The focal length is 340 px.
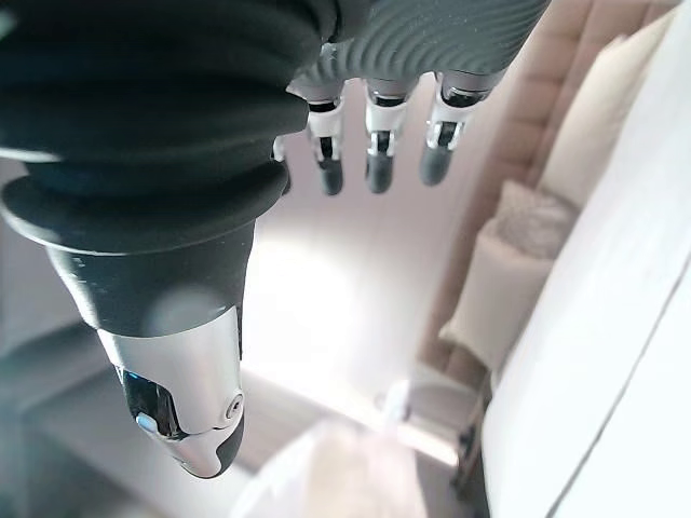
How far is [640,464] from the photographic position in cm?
56.1

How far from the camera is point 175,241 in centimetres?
6.6

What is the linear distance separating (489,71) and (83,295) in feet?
0.522

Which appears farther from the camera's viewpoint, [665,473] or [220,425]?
[665,473]

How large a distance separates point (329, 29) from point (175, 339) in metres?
0.093

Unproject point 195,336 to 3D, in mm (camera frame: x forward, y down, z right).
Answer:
(98, 18, -39)

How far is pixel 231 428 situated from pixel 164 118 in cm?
13.6

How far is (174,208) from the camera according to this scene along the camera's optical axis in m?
0.064

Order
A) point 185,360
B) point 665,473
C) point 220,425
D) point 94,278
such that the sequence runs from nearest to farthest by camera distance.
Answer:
point 94,278 → point 185,360 → point 220,425 → point 665,473

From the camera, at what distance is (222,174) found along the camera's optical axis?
69mm

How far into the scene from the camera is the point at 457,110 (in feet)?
0.557

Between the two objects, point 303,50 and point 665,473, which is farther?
point 665,473

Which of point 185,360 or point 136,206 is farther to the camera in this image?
point 185,360

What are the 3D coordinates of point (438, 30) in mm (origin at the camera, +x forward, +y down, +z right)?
(113, -81, 36)

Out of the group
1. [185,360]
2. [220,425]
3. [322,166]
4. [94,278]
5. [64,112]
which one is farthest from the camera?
[322,166]

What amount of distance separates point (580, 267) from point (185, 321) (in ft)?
3.691

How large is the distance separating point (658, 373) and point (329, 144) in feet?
2.467

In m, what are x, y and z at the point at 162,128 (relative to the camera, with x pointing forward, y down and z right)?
(0.055, -0.024, -0.027)

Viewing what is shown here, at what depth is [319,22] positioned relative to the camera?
69 mm

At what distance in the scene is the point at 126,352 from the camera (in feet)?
0.318

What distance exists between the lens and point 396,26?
0.103 metres

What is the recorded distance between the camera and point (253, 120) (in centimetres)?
6.4

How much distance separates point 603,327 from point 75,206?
97.5cm
